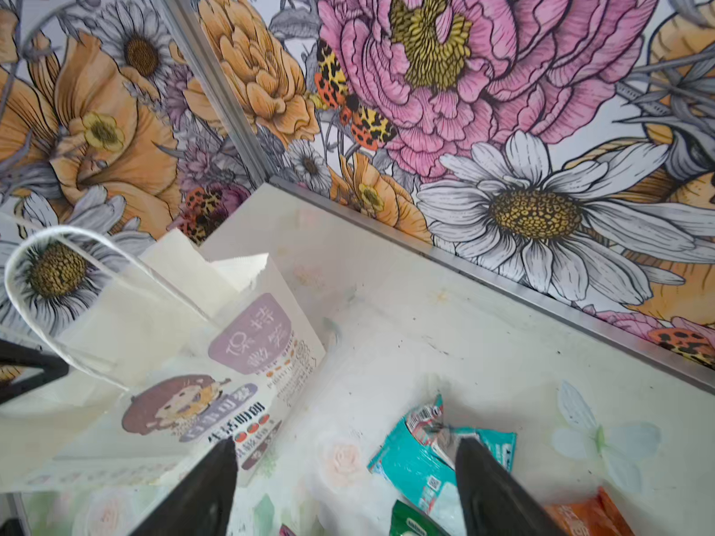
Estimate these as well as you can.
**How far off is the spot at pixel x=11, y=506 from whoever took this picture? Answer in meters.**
0.446 m.

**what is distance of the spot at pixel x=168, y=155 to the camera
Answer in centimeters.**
Looks like 62.4 cm.

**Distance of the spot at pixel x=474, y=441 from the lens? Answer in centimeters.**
I'd say 8.4 cm.

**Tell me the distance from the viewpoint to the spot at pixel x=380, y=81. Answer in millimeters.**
403 mm or so.

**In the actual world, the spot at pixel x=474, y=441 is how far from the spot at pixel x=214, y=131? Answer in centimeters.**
About 77.4 cm, straight-line.

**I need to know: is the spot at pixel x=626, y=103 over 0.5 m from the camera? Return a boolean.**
false

